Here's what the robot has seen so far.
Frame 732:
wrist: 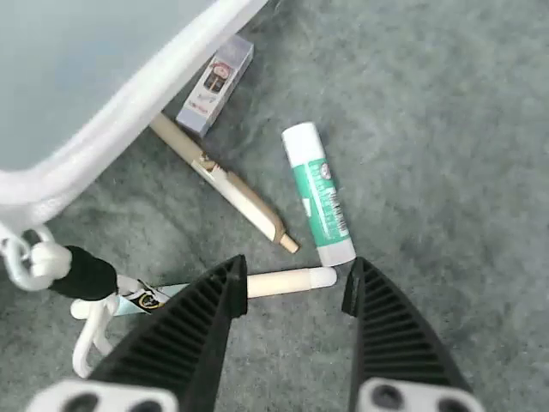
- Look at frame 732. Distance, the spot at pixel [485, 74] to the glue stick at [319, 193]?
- ~140 mm
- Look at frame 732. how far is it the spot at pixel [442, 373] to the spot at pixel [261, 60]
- ~203 mm
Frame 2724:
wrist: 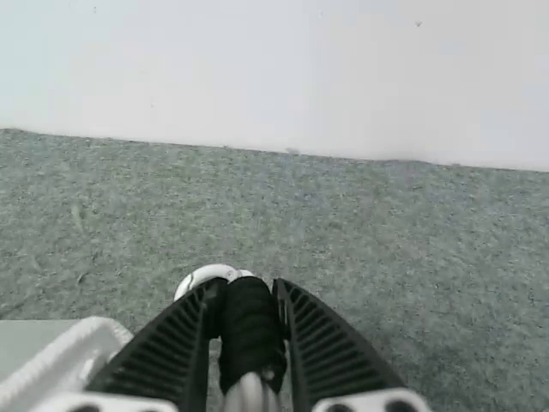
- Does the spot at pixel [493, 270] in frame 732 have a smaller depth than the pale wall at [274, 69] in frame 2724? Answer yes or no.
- yes
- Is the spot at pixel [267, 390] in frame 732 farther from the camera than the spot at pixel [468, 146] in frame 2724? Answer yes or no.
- no
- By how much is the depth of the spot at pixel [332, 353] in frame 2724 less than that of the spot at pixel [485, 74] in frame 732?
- 159 mm
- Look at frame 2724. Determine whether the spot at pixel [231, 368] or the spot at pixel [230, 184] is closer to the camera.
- the spot at pixel [231, 368]
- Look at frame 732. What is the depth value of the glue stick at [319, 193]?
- ~216 mm
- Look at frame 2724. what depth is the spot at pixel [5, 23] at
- ~364 mm
